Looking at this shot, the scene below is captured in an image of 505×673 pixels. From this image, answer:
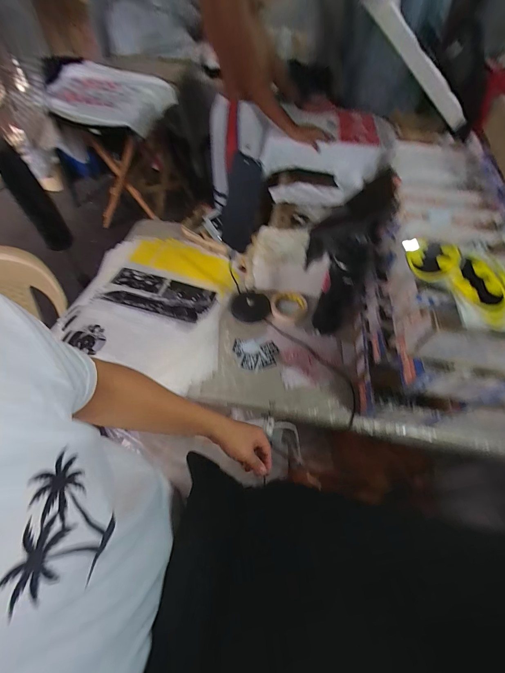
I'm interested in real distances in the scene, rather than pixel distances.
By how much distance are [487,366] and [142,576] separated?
52.4 cm

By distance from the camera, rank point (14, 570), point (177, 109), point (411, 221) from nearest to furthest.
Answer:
1. point (14, 570)
2. point (411, 221)
3. point (177, 109)

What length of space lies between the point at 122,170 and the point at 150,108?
58.3 cm

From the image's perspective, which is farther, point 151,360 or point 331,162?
point 331,162

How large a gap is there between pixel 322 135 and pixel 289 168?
0.241 metres

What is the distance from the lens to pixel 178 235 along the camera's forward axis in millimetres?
985

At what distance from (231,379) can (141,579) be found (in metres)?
0.422

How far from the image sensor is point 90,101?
5.470 ft

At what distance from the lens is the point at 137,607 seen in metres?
0.307

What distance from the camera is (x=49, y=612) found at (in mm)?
177

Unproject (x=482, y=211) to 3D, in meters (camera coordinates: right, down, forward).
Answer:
(0.435, -0.236, 0.552)

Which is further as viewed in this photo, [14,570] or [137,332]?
[137,332]

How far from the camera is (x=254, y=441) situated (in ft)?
1.698

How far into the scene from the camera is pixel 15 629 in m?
0.157

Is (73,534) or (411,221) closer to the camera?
(73,534)

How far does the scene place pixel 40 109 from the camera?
1.677m

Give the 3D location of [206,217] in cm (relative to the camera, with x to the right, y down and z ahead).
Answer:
(-15.0, -38.3, 94.1)

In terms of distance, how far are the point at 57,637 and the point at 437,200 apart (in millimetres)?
811

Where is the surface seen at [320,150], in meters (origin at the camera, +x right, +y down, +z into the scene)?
(0.295, -0.801, 1.256)

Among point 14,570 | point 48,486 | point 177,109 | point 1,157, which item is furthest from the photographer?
point 177,109

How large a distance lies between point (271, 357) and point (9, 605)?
61.6 centimetres

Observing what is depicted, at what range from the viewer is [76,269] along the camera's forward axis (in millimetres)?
1292

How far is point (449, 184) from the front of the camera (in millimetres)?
607
